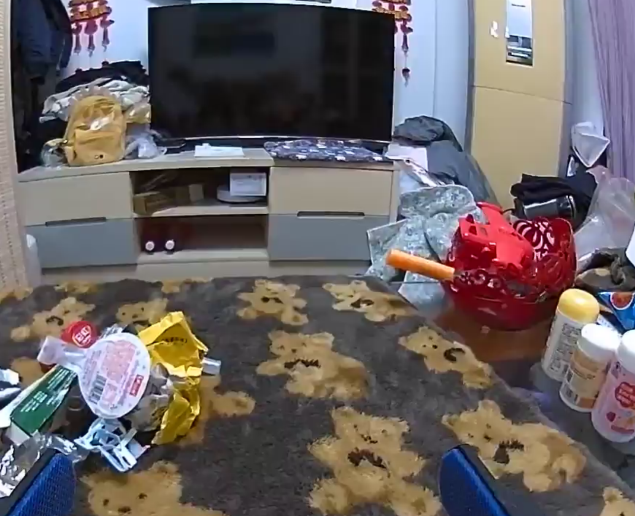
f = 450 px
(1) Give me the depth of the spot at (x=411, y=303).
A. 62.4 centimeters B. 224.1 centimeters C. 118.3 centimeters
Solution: A
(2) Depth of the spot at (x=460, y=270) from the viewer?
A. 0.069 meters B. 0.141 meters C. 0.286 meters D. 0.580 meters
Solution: D
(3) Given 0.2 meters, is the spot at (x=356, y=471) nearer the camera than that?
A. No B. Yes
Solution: A
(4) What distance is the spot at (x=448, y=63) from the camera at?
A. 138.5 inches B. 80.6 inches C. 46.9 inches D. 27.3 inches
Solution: B
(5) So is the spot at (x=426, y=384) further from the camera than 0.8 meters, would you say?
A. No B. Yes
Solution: A
